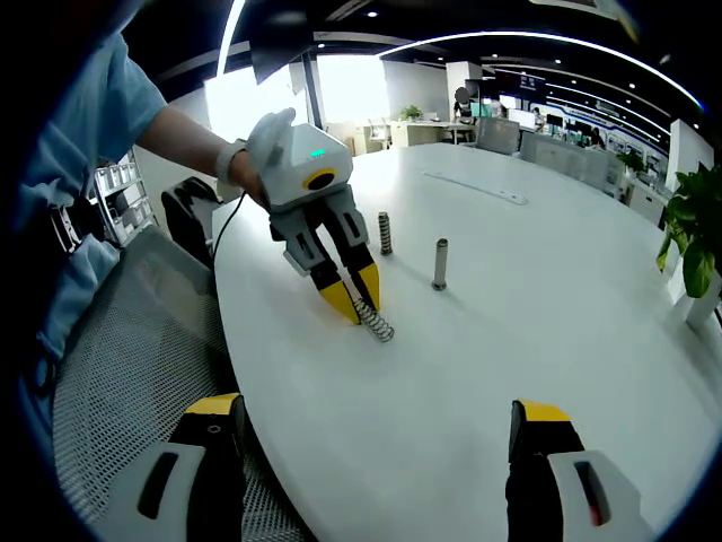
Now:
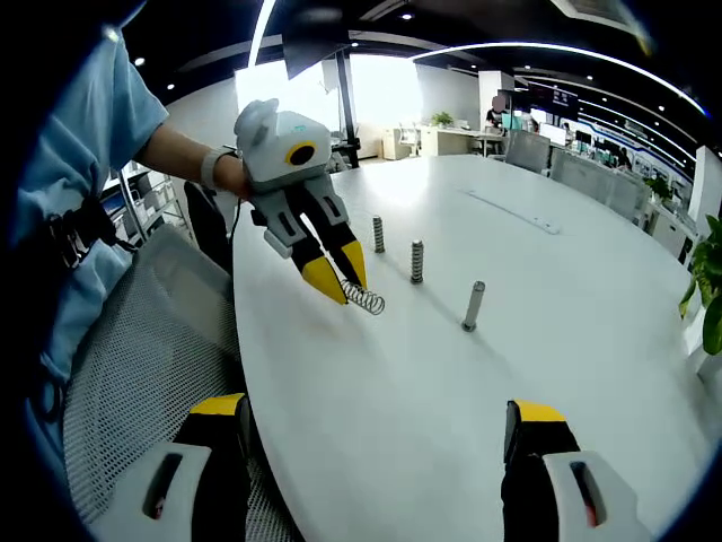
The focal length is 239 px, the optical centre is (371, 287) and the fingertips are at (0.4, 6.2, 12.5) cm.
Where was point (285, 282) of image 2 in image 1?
[271, 277]
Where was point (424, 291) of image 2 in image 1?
[395, 261]
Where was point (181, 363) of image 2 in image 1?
[166, 350]
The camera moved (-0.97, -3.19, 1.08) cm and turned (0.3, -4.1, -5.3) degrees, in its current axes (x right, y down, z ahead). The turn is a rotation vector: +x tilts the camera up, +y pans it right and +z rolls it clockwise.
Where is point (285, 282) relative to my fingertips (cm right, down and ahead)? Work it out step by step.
In image 1: (271, 277)
Lens distortion: too large to triangulate
Estimated depth ≈ 33.1 cm
Right of the camera ≈ -12.4 cm
Down from the camera ≈ -0.6 cm
From the fingertips = (right, down, depth) - fingertips = (-12.4, -0.6, 33.1) - (0.4, 6.2, 12.5) = (-12.8, -6.8, 20.6) cm
Between the fingers? no
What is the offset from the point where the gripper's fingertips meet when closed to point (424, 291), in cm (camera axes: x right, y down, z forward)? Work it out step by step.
In image 1: (395, 261)
Lens distortion: small
Without the rotation = (395, 261) rotated by (-0.3, 4.1, 5.3) degrees = (415, 265)
Disparity in y = 265 - 291 = -26 px
Pixels from centre = 265 - 287 = -22 px
Depth = (focal length * move down - pixels from centre * move ahead) / disparity = (239 * (-3.19) - (-22) * 1.08) / (-26) = (-762.41 - (-23.76)) / (-26) = -738.65 / (-26) = 28.4 cm
Right of the camera ≈ 6.4 cm
Down from the camera ≈ 0.6 cm
From the fingertips = (right, down, depth) - fingertips = (6.4, 0.6, 28.4) - (0.4, 6.2, 12.5) = (6.0, -5.6, 15.9) cm
Between the fingers? no
